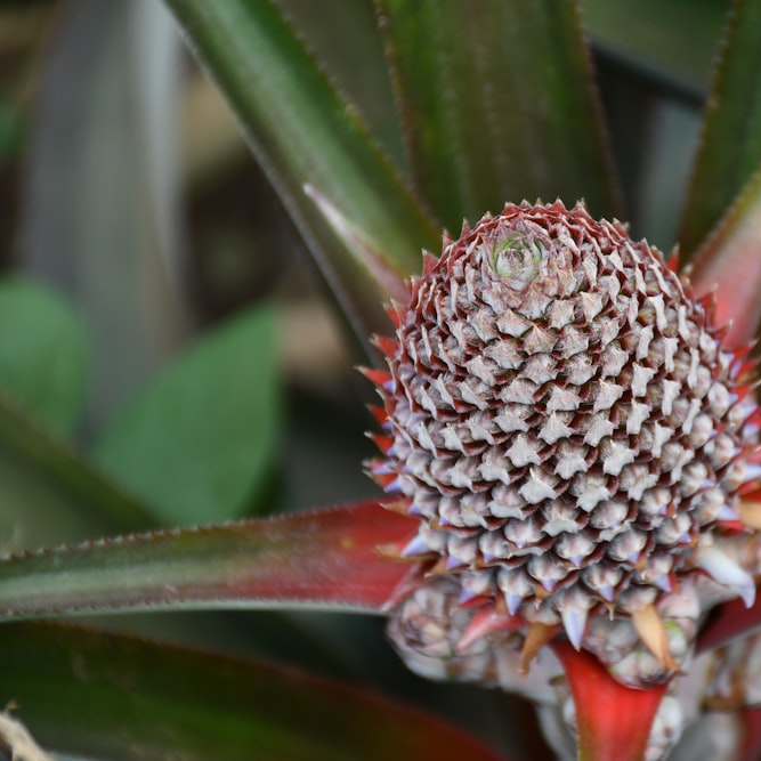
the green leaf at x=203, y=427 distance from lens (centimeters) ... 56.9
